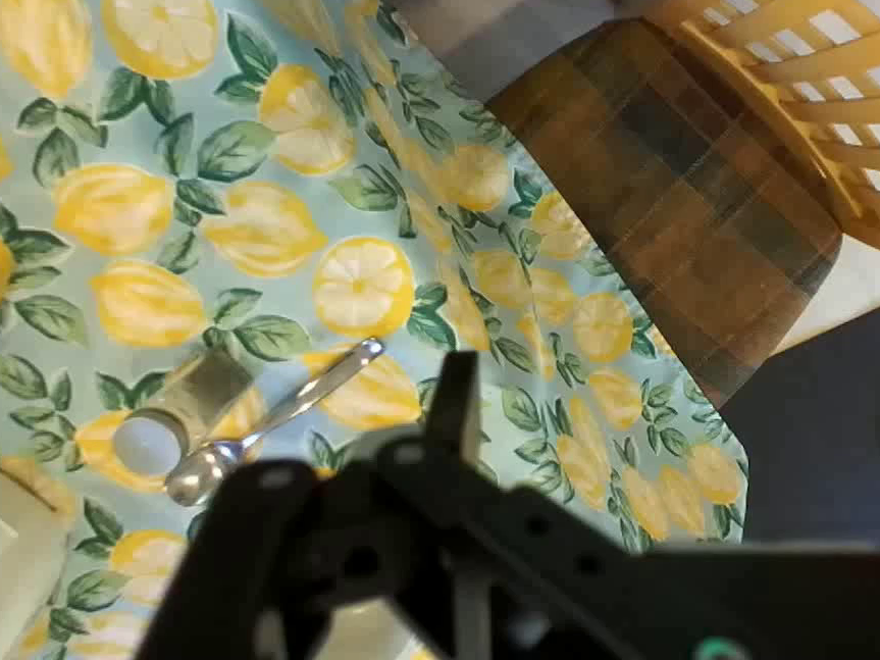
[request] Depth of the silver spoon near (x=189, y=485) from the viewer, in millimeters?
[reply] 561 mm
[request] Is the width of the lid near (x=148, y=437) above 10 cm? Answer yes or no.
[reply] no
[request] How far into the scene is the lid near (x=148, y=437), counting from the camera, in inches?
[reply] 18.1 in
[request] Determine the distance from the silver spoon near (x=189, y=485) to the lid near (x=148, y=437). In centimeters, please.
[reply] 11.7 cm
